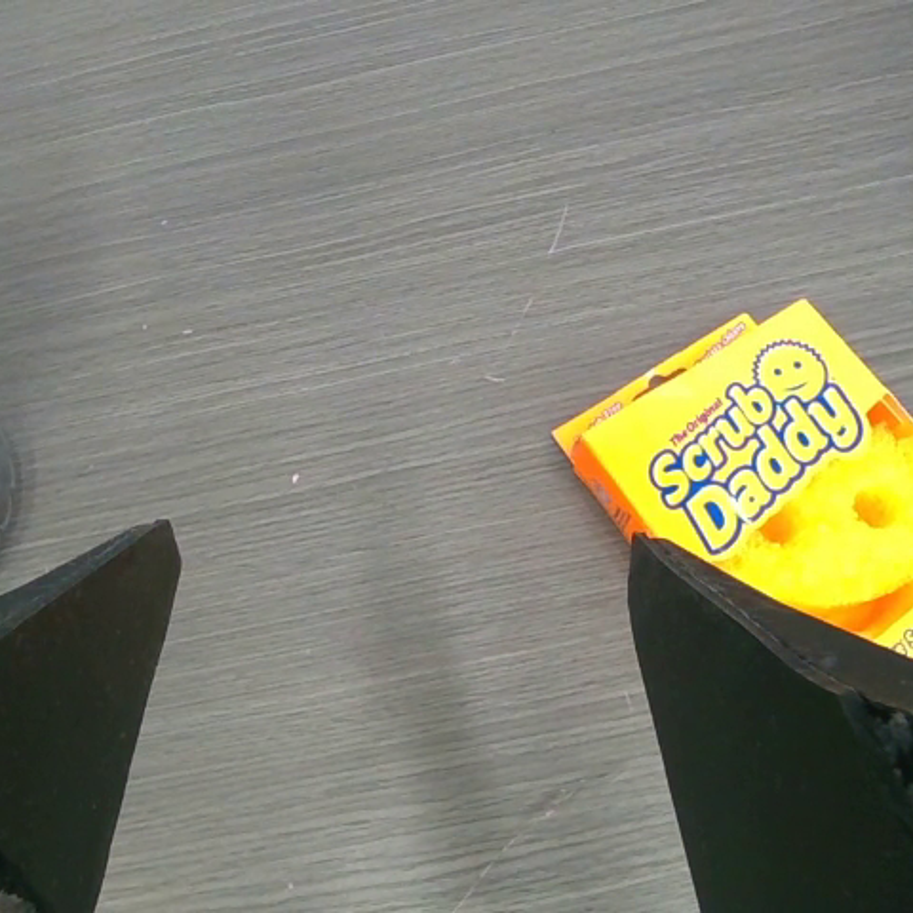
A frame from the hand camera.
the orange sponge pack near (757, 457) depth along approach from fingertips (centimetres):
10.5
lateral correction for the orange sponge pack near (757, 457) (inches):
5.0 right
